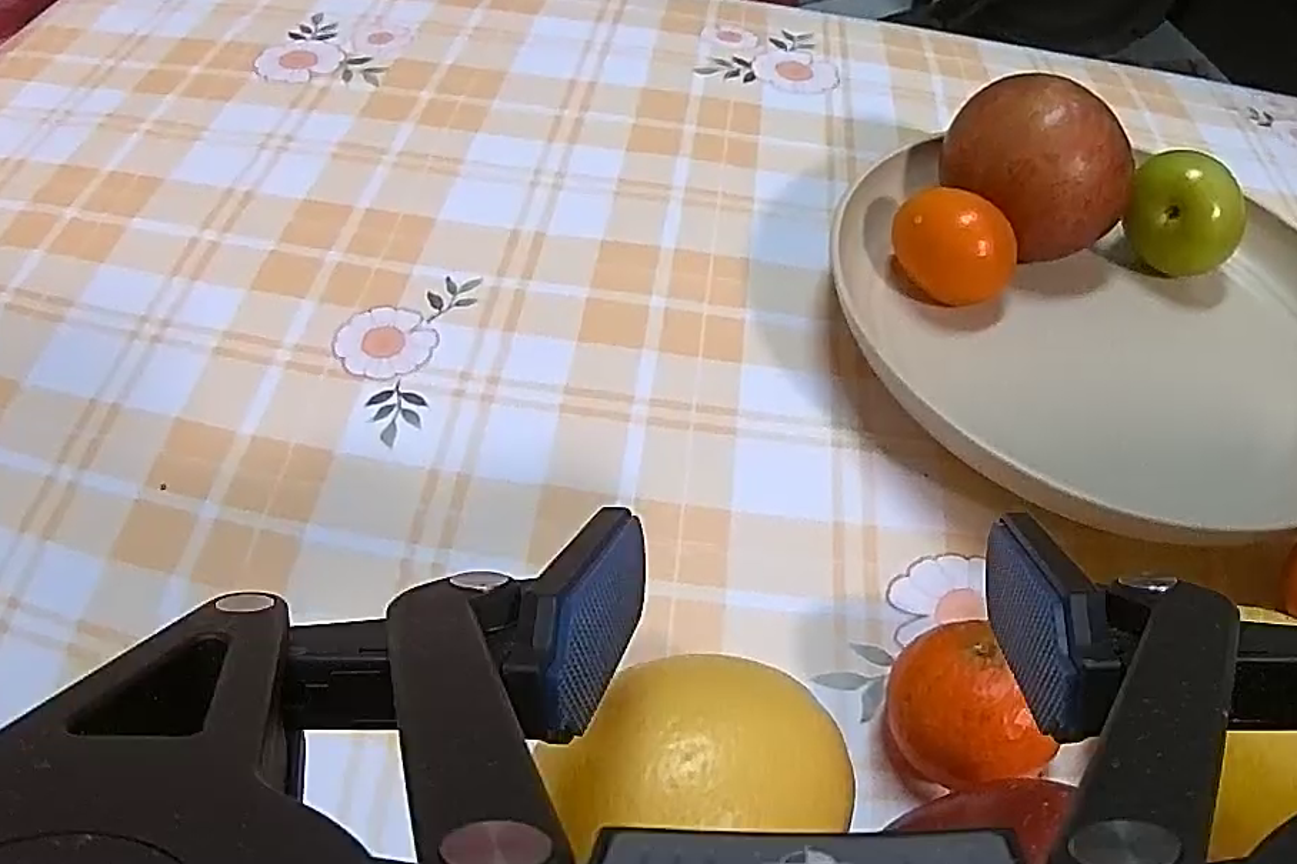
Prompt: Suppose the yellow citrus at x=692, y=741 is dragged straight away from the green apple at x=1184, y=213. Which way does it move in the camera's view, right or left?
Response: Left

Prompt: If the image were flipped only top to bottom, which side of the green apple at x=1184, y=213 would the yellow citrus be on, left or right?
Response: Left

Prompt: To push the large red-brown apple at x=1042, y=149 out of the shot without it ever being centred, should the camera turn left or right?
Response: Left

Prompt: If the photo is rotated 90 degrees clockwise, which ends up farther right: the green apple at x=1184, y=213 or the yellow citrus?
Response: The green apple

